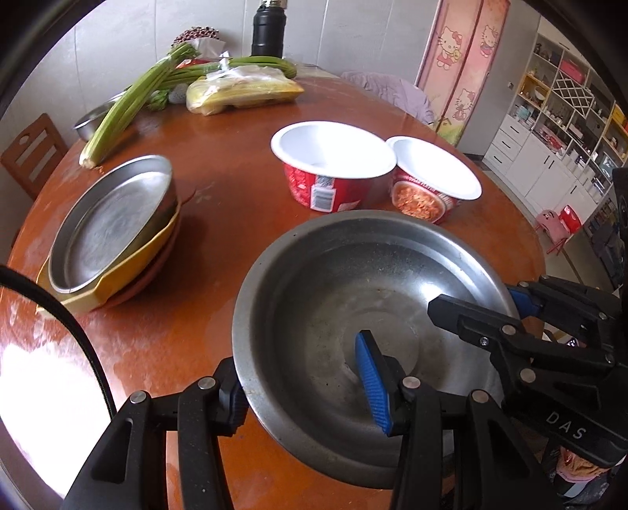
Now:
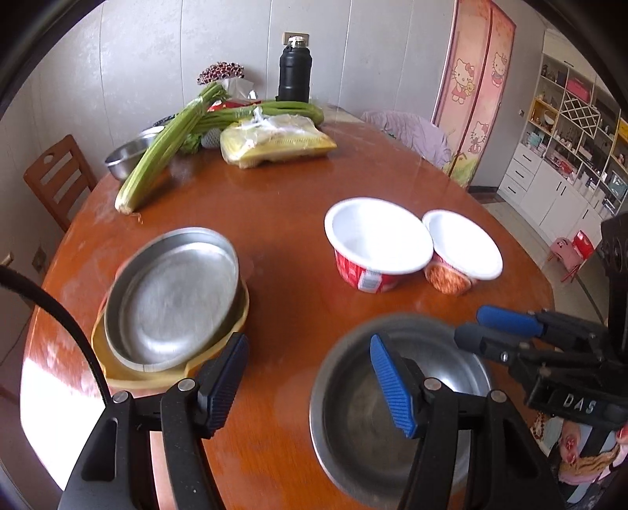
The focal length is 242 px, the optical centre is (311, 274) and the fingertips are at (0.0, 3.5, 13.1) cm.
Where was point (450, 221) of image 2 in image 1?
[420, 147]
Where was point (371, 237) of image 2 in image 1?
[327, 153]
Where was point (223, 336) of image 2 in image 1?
[142, 246]
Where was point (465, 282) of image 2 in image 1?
[438, 205]
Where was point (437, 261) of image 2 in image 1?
[404, 180]
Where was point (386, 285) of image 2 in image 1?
[344, 204]
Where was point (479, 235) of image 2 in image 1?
[454, 163]
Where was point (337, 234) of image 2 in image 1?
[285, 149]
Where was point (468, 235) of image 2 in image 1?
[442, 163]
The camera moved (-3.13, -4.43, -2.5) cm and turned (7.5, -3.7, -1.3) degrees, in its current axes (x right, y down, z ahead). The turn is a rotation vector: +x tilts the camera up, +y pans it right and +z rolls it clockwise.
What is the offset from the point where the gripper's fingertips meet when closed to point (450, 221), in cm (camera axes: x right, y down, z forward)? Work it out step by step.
Same point in image 1: (420, 147)
Lens distortion: too large to triangulate
Depth by eye ≈ 26.2 cm
Right of the camera ≈ 17.5 cm
Down from the camera ≈ -6.6 cm
From the fingertips = (right, down, depth) - fingertips = (17.5, -6.6, 26.2) - (0.0, 3.5, 13.1) = (17.5, -10.1, 13.1) cm
Would the fingertips close on that exact spot? no
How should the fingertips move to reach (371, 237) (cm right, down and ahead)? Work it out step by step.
Same point in image 1: (327, 153)
Lens distortion: too large to triangulate
Depth by eye ≈ 27.3 cm
Right of the camera ≈ 7.0 cm
Down from the camera ≈ -4.2 cm
From the fingertips = (right, down, depth) - fingertips = (7.0, -4.2, 27.3) - (0.0, 3.5, 13.1) = (7.0, -7.7, 14.2) cm
Would the fingertips close on that exact spot? no
